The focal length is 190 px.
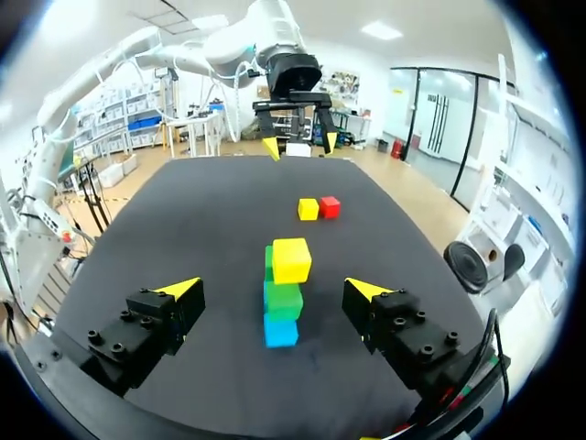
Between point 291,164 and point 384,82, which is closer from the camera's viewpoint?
point 291,164

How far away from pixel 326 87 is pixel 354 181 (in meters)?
4.266

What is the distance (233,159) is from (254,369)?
578 mm

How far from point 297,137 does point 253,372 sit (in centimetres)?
267.9

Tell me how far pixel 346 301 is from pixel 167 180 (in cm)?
53.1

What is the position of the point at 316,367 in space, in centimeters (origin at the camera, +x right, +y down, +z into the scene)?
(3.6, 15.5, 14.7)

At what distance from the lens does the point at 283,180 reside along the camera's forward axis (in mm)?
492

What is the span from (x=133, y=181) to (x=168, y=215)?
263.6 cm

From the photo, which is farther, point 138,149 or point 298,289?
point 138,149

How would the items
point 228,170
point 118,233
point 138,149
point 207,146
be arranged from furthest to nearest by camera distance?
point 138,149 → point 207,146 → point 228,170 → point 118,233

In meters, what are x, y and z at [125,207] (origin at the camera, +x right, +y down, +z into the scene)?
(-0.365, -0.014, 0.350)

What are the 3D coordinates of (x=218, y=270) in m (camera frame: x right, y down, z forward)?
(-0.085, 0.078, 0.248)

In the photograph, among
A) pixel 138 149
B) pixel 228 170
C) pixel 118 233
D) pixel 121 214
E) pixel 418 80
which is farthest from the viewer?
pixel 138 149

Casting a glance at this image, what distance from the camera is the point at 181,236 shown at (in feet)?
0.969

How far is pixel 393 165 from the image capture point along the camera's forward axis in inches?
128.69

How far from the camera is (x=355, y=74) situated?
3.440 metres

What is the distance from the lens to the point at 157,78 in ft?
8.833

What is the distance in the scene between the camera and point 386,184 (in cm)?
247.0

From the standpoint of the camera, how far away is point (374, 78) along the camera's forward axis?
11.355 ft

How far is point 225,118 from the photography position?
3.572 m

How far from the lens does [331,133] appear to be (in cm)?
29.6

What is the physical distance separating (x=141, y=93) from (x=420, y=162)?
629.1 cm

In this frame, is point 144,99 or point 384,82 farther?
point 384,82
